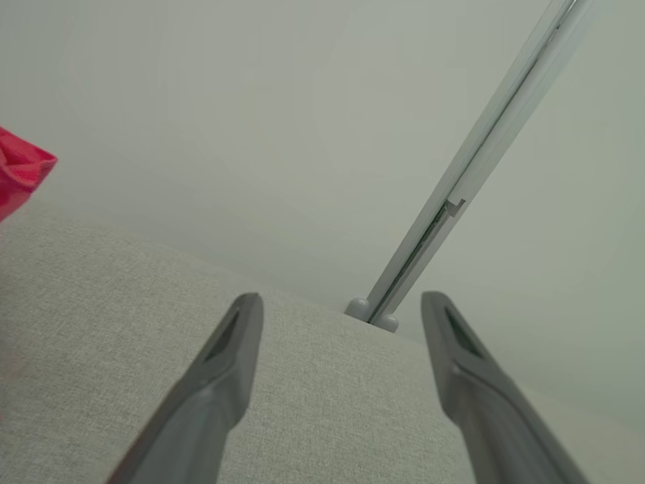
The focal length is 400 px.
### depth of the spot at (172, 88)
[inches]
25.9 in

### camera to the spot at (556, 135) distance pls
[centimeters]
64.6 cm

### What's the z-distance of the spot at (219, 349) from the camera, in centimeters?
8.7 cm

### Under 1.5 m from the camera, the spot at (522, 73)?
yes

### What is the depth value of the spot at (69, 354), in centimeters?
25.9 cm

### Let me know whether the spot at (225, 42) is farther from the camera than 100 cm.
no

